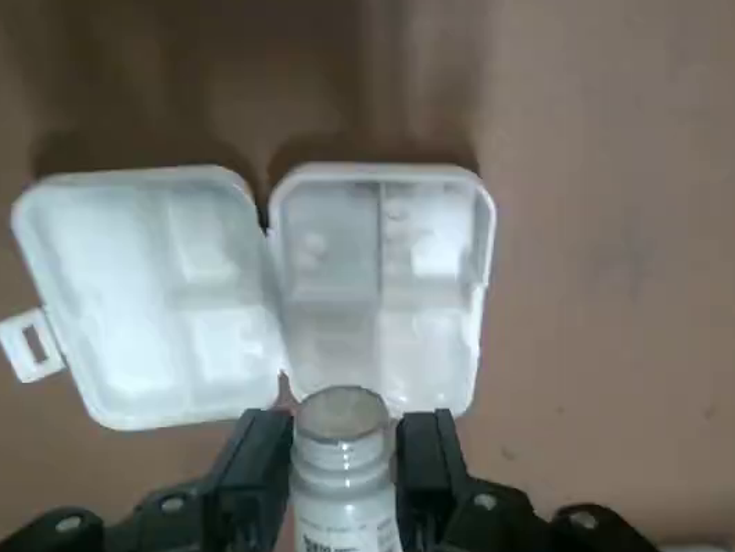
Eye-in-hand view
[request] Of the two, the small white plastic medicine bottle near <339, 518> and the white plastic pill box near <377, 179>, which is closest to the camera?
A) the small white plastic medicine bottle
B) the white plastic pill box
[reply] A
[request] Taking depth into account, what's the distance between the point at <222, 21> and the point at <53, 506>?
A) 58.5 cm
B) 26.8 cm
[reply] B
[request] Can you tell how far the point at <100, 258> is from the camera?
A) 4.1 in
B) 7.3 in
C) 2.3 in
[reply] B
